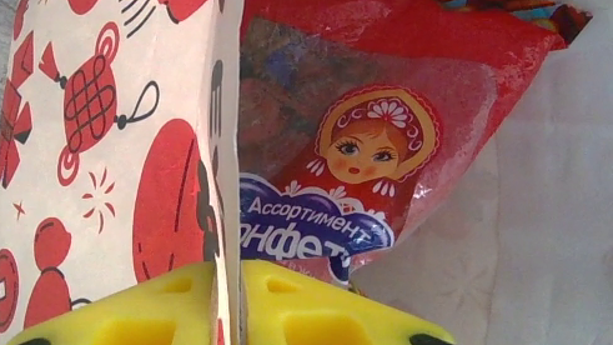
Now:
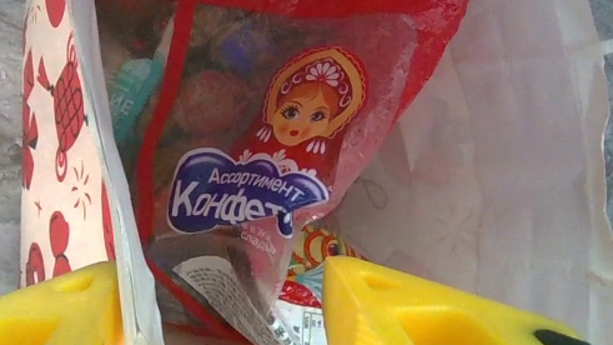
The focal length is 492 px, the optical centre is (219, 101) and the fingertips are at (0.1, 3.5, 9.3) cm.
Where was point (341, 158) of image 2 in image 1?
[412, 204]
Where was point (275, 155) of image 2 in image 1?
[332, 191]
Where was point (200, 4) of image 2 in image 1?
[255, 16]
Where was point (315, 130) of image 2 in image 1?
[381, 171]
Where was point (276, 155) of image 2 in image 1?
[334, 192]
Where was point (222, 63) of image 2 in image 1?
[269, 83]
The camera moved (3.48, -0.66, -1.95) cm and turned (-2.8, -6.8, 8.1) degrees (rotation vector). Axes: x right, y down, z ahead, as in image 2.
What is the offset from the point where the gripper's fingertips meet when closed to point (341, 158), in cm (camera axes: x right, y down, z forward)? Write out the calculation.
Same point in image 1: (412, 204)
Lens distortion: small
Corrected for the turn = (412, 204) rotated by (2.8, 6.8, -8.1) degrees = (493, 151)
Parallax in x = 493 − 341 = 152 px
Pixels from centre = 493 − 219 = 274 px
Depth = (focal length × move right − pixels from centre × move ahead) ÷ parallax = (492 × 3.48 − 274 × (-1.95)) ÷ 152 = (1712.16 − (-534.3)) ÷ 152 = 2246.46 ÷ 152 = 14.8 cm
Right of the camera = (x − centre x) × depth ÷ focal length = (341 − 219) × 14.8 ÷ 492 = 3.7 cm
Down from the camera = (y − centre y) × depth ÷ focal length = (158 − 101) × 14.8 ÷ 492 = 1.7 cm
From the fingertips = (right, down, depth) − fingertips = (3.7, 1.7, 14.8) − (0.1, 3.5, 9.3) = (3.6, -1.8, 5.5) cm
Would closing now pinch that exact spot? no
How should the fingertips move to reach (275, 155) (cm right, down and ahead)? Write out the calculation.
Same point in image 1: (332, 191)
Lens distortion: small
Corrected for the turn = (332, 191) rotated by (2.8, 6.8, -8.1) degrees = (405, 148)
Parallax in x = 405 − 275 = 130 px
Pixels from centre = 405 − 219 = 186 px
Depth = (focal length × move right − pixels from centre × move ahead) ÷ parallax = (492 × 3.48 − 186 × (-1.95)) ÷ 130 = (1712.16 − (-362.7)) ÷ 130 = 2074.86 ÷ 130 = 16.0 cm
Right of the camera = (x − centre x) × depth ÷ focal length = (275 − 219) × 16.0 ÷ 492 = 1.8 cm
Down from the camera = (y − centre y) × depth ÷ focal length = (155 − 101) × 16.0 ÷ 492 = 1.8 cm
From the fingertips = (right, down, depth) − fingertips = (1.8, 1.8, 16.0) − (0.1, 3.5, 9.3) = (1.7, -1.7, 6.7) cm
Would closing now pinch that exact spot? no
